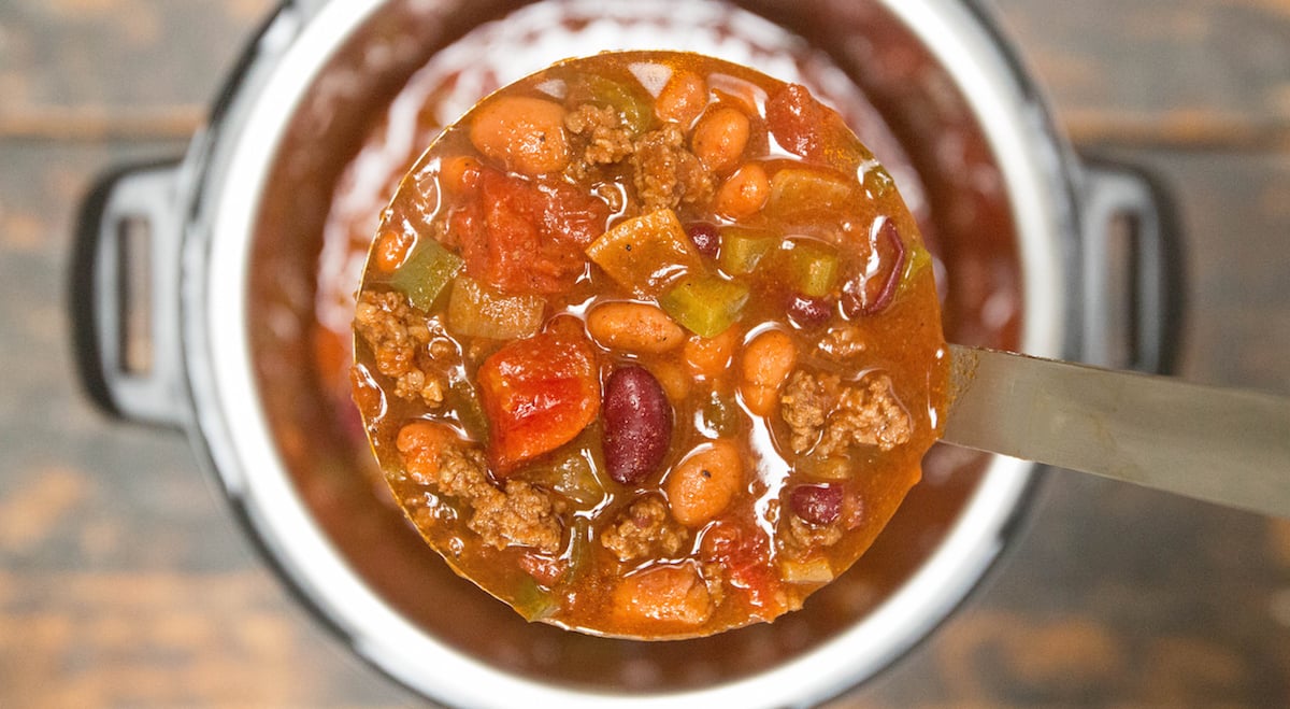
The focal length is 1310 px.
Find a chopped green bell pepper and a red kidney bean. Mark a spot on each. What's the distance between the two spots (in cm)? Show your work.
Chopped green bell pepper: at (705, 303), depth: about 19.6 cm
Red kidney bean: at (634, 424), depth: about 19.6 cm
Offset in the image plane: about 2.1 cm
Depth offset = 19.6 - 19.6 = 0.0 cm
Total distance = sqrt(offset in the image plane^2 + depth offset^2) = sqrt(2.1^2 + 0.0^2) = 2.1 cm
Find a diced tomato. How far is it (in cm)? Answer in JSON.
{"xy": [538, 393], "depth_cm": 19.5}
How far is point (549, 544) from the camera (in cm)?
20.0
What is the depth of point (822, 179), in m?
0.20
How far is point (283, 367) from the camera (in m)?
0.24
